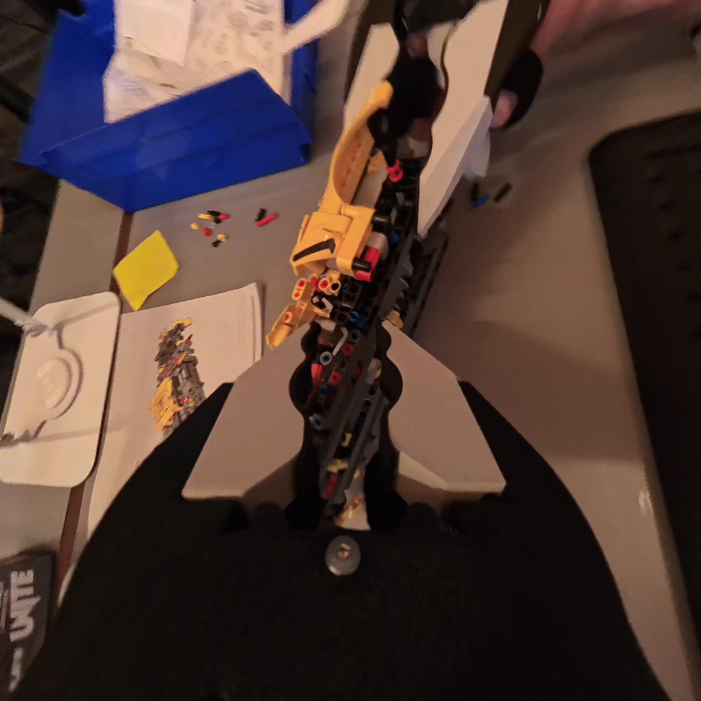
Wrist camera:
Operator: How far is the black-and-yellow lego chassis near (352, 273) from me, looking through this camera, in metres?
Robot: 0.139 m
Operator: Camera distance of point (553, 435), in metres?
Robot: 0.201 m
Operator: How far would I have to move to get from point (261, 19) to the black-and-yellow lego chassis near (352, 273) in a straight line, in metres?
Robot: 0.357 m
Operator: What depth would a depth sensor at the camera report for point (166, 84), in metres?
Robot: 0.248 m
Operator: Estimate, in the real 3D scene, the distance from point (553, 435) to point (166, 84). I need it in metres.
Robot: 0.410 m
